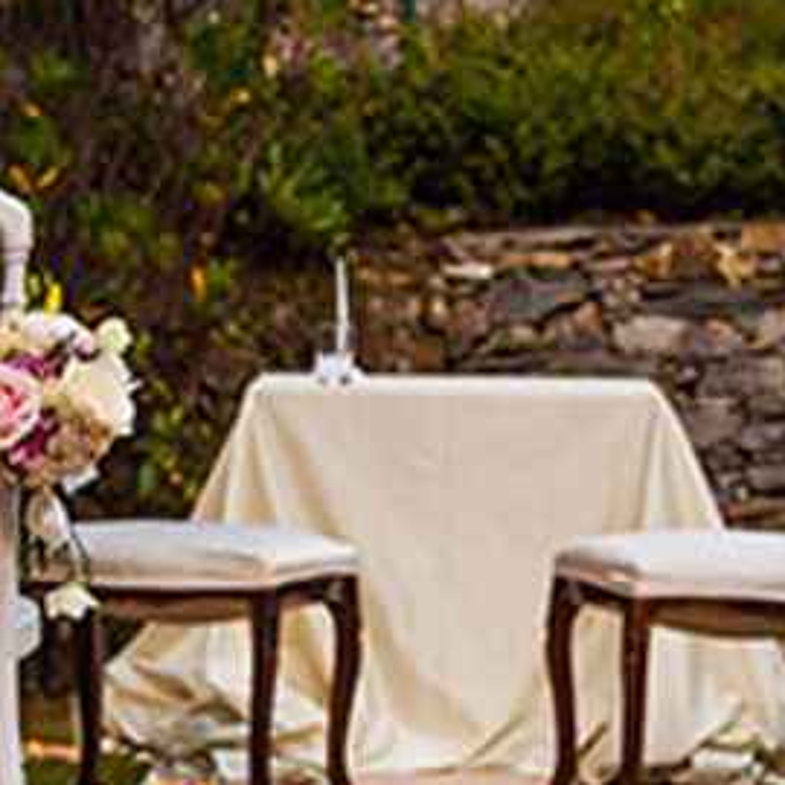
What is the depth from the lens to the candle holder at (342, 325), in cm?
803.9
